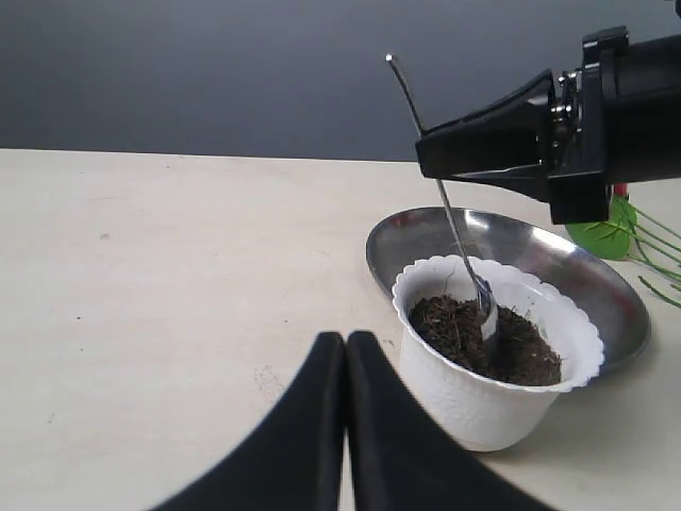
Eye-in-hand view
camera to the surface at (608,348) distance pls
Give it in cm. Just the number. 44.1
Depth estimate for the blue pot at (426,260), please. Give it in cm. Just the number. no blue pot visible
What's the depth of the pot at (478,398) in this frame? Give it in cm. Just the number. 30.0
